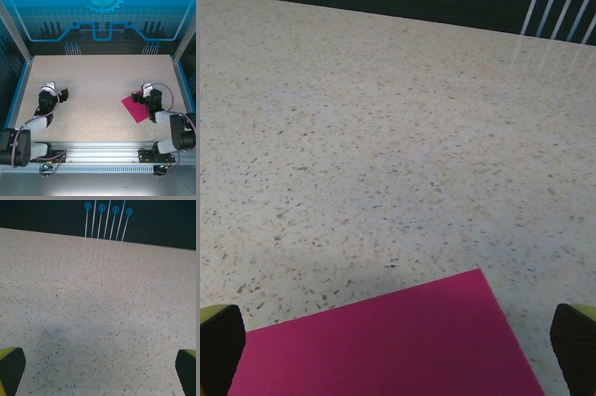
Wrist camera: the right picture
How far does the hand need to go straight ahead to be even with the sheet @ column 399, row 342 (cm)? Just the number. 5.0
